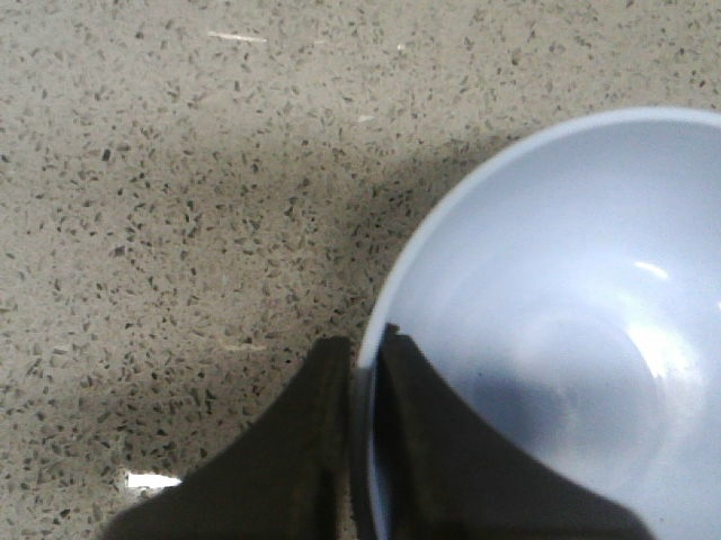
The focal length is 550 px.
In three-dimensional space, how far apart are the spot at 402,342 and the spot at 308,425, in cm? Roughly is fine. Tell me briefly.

Measured point to point, the spot at 402,342 and the spot at 308,425 are 4 cm apart.

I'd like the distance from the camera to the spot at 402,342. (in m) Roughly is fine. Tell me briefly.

The spot at 402,342 sits 0.12 m from the camera.

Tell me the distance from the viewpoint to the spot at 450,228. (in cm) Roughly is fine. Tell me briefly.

The spot at 450,228 sits 14 cm from the camera.

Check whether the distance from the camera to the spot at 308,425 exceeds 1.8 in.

Yep.

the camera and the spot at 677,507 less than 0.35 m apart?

Yep.

